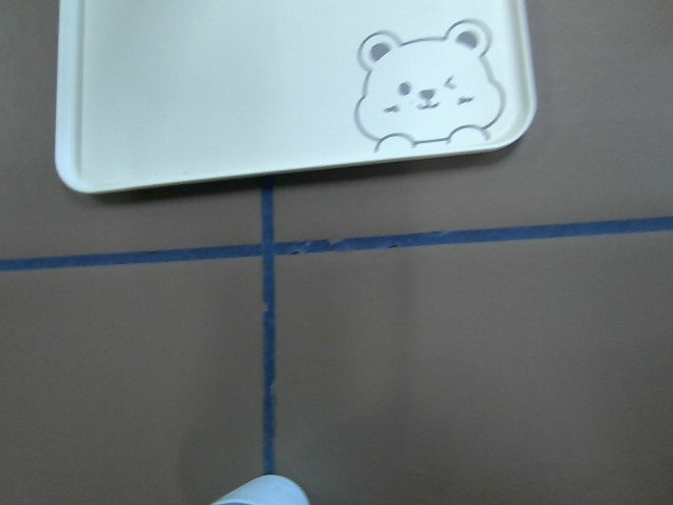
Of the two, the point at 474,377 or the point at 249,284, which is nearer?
the point at 474,377

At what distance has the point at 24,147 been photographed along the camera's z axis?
1.384 feet

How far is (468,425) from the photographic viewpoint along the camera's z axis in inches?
13.57

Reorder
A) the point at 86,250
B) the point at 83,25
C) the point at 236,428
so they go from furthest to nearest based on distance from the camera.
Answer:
the point at 83,25 > the point at 86,250 > the point at 236,428

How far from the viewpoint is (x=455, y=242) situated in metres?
0.363

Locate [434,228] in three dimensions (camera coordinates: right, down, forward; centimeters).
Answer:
(7.3, -1.7, 36.6)

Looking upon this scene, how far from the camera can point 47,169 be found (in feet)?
1.364

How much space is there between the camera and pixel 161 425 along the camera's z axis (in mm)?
373

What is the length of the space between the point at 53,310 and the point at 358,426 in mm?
263

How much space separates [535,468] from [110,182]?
1.283 feet

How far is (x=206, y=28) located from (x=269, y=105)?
92 mm

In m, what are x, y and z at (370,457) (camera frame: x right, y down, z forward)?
(0.024, 0.148, 0.350)

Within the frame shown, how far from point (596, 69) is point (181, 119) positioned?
33.0 cm

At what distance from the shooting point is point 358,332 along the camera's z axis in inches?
14.30

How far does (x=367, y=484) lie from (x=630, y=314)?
0.727ft

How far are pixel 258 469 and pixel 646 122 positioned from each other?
1.260 feet

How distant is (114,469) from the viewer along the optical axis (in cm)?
37.3

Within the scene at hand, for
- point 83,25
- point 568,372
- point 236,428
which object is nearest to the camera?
point 568,372

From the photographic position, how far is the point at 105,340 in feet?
1.272

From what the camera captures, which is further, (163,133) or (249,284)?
(163,133)

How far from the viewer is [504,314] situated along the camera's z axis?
352 millimetres

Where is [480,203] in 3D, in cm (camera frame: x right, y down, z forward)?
(10.7, -3.6, 36.5)

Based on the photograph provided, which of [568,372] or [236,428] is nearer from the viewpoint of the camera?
[568,372]
